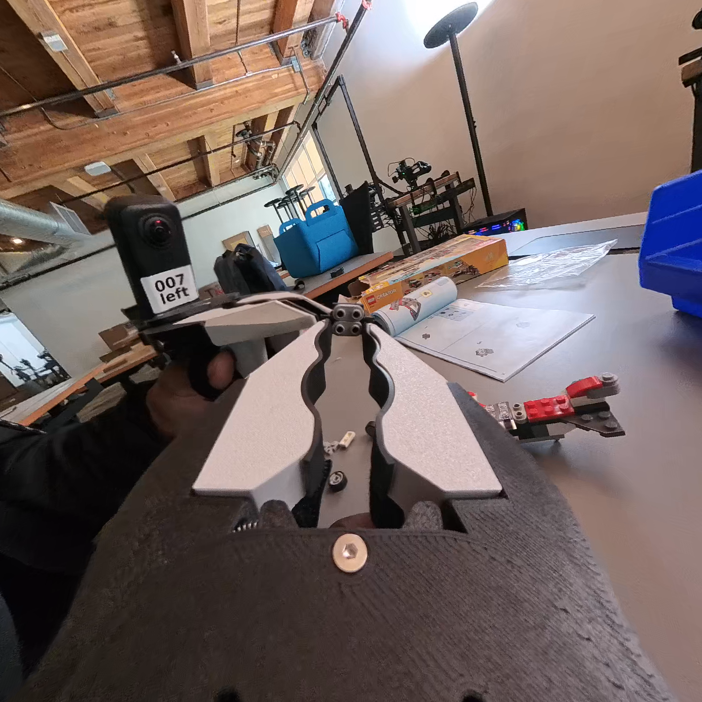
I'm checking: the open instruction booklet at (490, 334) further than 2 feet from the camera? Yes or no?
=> No
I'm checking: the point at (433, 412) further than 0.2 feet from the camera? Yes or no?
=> Yes
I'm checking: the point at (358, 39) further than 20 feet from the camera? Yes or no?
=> No
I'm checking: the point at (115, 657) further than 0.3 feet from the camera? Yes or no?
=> No
